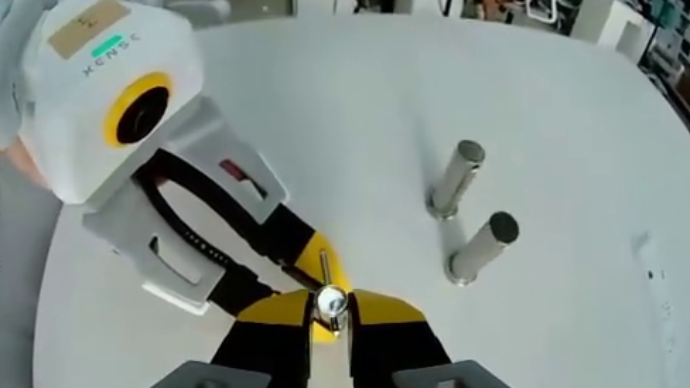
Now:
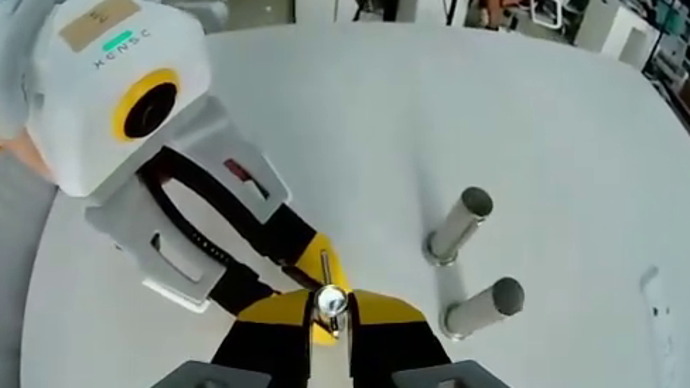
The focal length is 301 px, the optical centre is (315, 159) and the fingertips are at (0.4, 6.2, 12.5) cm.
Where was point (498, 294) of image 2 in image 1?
[495, 225]
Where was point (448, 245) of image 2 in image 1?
[448, 198]
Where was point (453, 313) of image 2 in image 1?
[455, 259]
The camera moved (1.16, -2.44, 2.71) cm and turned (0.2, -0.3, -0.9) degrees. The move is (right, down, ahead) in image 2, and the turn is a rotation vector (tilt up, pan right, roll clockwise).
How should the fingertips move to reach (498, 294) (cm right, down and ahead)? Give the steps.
Match in image 1: (495, 225)
Lens distortion: too large to triangulate
Estimated depth: about 10.9 cm
Right of the camera: about 8.4 cm
Down from the camera: about 6.2 cm
From the fingertips = (right, down, depth) - fingertips = (8.4, 6.2, 10.9) - (0.4, 6.2, 12.5) = (8.0, 0.0, -1.6) cm
Is that point where the fingertips would close? no
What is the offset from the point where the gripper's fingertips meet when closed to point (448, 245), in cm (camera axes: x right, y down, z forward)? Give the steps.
Match in image 1: (448, 198)
Lens distortion: too large to triangulate
Estimated depth: about 16.7 cm
Right of the camera: about 8.2 cm
Down from the camera: about 5.3 cm
From the fingertips = (right, down, depth) - fingertips = (8.2, 5.3, 16.7) - (0.4, 6.2, 12.5) = (7.8, -0.9, 4.2) cm
Is that point where the fingertips would close? no
